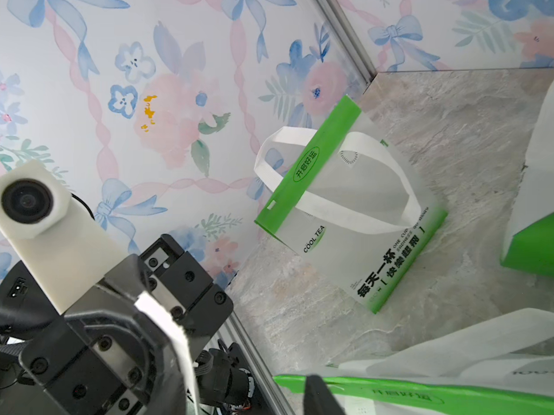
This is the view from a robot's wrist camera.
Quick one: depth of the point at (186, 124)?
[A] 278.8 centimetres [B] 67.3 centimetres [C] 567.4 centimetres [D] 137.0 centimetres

[B]

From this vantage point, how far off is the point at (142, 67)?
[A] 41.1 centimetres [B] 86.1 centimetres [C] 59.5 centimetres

[C]

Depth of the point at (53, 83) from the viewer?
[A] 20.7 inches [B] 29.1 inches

[A]

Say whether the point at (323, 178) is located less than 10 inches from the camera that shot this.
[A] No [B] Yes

[A]

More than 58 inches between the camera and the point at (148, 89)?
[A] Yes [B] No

[B]

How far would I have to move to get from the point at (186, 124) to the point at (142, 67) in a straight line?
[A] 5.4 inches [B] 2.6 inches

[A]

